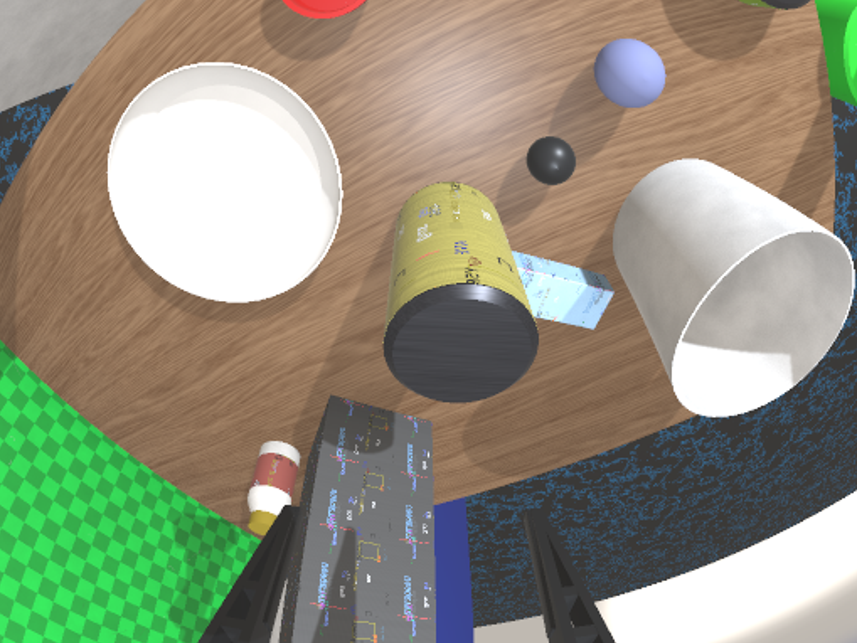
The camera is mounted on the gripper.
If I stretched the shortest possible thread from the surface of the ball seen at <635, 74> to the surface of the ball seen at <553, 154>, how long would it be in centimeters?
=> 4
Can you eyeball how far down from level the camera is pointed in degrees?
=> 52
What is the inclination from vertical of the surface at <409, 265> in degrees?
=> 0
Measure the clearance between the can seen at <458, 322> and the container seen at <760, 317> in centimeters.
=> 7
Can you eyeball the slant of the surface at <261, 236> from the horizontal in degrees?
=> 0
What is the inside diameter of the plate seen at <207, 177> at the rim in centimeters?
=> 16
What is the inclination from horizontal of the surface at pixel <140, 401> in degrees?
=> 0
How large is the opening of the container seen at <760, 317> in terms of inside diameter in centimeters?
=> 13
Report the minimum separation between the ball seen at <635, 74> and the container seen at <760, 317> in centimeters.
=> 5
